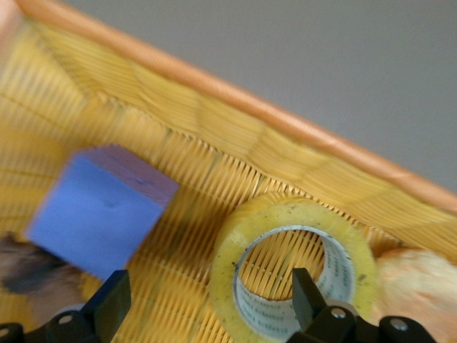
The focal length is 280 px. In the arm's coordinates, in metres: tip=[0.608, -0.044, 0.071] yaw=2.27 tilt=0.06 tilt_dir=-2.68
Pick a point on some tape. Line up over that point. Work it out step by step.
Tape: pixel (228, 250)
Going straight down, the gripper lands at: (213, 263)
Gap right in the image ≈ 0.011 m
Gap up in the image ≈ 0.009 m
Image right, in the arm's axes = (cos(yaw), sin(yaw)) = (cos(2.27), sin(2.27)) = (-0.644, 0.765)
Image up, in the arm's axes = (-sin(yaw), cos(yaw)) = (-0.765, -0.644)
Move = gap right × image right + gap up × image up = 0.011 × (-0.644, 0.765) + 0.009 × (-0.765, -0.644) = (-0.014, 0.003) m
Goal = tip + move = (0.608, -0.044) + (-0.014, 0.003) = (0.594, -0.041) m
Distance to move = √((-0.014)² + 0.003²) = 0.014 m
Lined up already (within 0.02 m)? 0.014 < 0.02, so yes
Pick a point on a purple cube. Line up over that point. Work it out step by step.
Purple cube: pixel (100, 207)
Going straight down, the gripper lands at: (213, 263)
Gap right in the image ≈ -0.065 m
Gap up in the image ≈ 0.040 m
Image right, in the arm's axes = (cos(yaw), sin(yaw)) = (cos(2.27), sin(2.27)) = (-0.644, 0.765)
Image up, in the arm's axes = (-sin(yaw), cos(yaw)) = (-0.765, -0.644)
Move = gap right × image right + gap up × image up = -0.065 × (-0.644, 0.765) + 0.040 × (-0.765, -0.644) = (0.011, -0.075) m
Goal = tip + move = (0.608, -0.044) + (0.011, -0.075) = (0.619, -0.119) m
Distance to move = √(0.011² + (-0.075)²) = 0.076 m
Lined up already (within 0.02 m)? 0.076 ≥ 0.02, so no
